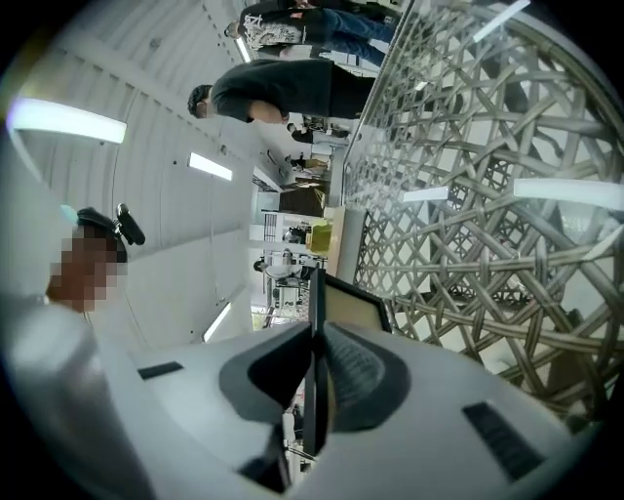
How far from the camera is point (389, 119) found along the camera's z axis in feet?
0.687

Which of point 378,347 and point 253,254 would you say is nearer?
point 378,347

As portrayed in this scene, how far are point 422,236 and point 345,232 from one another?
0.159 metres

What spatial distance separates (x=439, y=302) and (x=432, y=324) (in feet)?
0.076

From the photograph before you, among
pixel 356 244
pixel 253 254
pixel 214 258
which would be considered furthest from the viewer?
pixel 253 254

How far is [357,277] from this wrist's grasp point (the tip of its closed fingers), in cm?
22.7

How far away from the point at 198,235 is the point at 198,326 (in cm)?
183.7

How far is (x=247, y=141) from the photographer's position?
3.329m

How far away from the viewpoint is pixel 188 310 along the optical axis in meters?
2.098

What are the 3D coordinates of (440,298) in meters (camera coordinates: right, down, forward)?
(0.113, 0.045, 0.108)

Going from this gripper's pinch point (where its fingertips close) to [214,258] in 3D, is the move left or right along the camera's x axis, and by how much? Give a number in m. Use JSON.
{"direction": "left", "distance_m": 2.243}

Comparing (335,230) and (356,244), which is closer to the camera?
(356,244)

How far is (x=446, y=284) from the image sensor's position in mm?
104

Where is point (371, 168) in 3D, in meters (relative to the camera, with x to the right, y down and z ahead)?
(0.124, -0.182, 0.299)

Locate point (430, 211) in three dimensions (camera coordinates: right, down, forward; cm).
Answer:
(12.1, -4.0, 13.2)

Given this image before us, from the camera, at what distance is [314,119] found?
3034mm

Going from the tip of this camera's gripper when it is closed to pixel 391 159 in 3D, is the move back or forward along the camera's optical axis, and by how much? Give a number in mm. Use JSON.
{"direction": "forward", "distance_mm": 109}

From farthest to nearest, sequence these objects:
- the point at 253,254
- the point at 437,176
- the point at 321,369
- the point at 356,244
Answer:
1. the point at 253,254
2. the point at 356,244
3. the point at 437,176
4. the point at 321,369

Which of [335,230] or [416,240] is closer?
[416,240]

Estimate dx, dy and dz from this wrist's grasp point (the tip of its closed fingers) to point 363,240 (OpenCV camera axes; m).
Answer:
(0.102, -0.070, 0.190)

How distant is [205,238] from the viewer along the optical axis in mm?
2500

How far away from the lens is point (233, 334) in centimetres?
364.5

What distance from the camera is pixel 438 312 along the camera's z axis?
10.6cm

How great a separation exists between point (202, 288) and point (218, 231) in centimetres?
127.8

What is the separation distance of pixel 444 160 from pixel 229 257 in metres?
4.125

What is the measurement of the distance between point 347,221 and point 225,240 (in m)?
3.722

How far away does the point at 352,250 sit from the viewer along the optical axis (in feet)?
0.976
